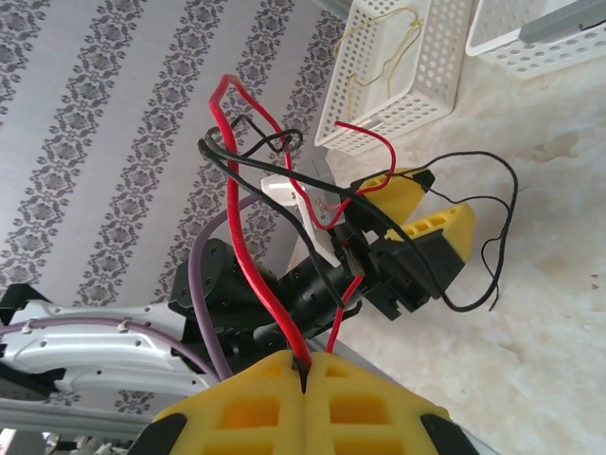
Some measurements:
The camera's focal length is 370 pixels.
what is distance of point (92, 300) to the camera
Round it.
Looks like 28 inches.
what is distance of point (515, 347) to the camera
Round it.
Looks like 13 inches.
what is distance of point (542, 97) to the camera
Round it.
Looks like 15 inches.
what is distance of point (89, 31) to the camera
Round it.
Looks like 27 inches.
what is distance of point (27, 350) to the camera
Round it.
Looks like 14 inches.
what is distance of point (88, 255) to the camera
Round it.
Looks like 28 inches.
